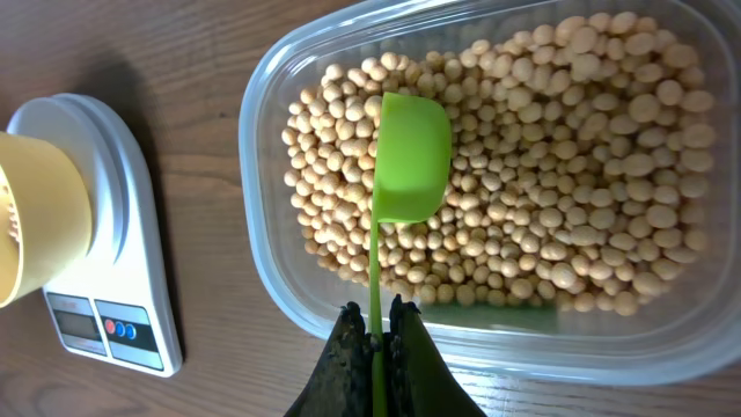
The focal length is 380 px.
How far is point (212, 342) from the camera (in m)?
0.279
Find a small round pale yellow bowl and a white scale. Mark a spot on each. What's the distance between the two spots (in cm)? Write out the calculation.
Small round pale yellow bowl: pixel (48, 198), depth ≈ 22.8 cm
White scale: pixel (107, 297), depth ≈ 29.4 cm
Offset in the image plane ≈ 7.7 cm
Depth offset = 29.4 − 22.8 = 6.6 cm
Straight-line distance = √(offset in the image plane² + depth offset²) = √(7.7² + 6.6²) = 10.1 cm
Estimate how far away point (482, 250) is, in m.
0.139
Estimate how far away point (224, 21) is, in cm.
23.5
